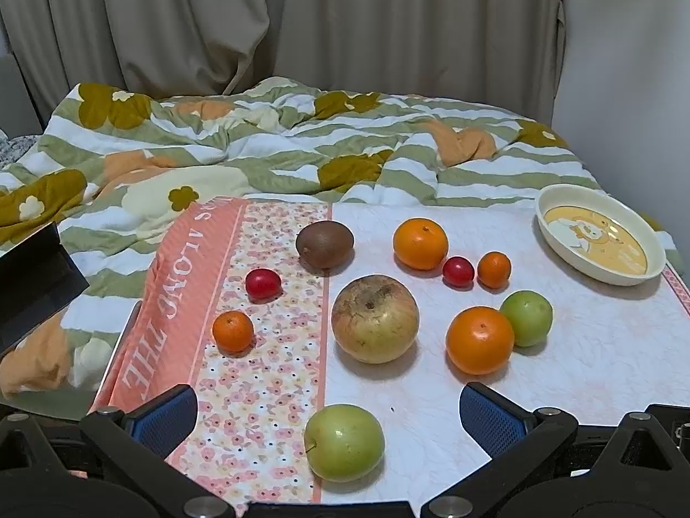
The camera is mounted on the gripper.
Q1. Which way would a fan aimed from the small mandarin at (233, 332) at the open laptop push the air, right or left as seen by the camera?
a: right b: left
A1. b

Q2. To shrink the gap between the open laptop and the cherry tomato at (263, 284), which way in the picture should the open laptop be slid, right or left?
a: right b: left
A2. a

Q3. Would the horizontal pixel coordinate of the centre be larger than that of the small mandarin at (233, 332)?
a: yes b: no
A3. a

